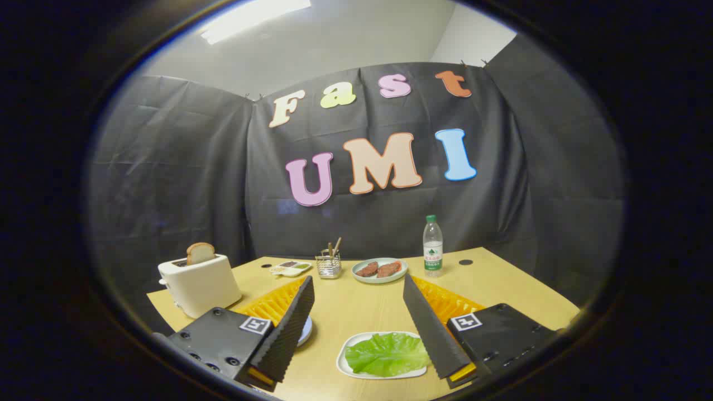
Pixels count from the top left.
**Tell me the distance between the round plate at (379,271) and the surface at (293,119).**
roughly 1.21 m

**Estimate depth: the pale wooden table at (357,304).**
About 0.44 m from the camera.

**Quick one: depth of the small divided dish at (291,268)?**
That's 0.76 m.

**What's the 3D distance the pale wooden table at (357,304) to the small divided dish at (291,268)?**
Roughly 0.44 m in a straight line.

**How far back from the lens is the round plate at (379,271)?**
It's about 0.62 m away.

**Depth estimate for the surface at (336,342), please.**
Estimated at 0.27 m.

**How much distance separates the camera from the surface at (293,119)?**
Maybe 1.13 m.

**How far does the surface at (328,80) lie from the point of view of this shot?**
Looks like 1.08 m.

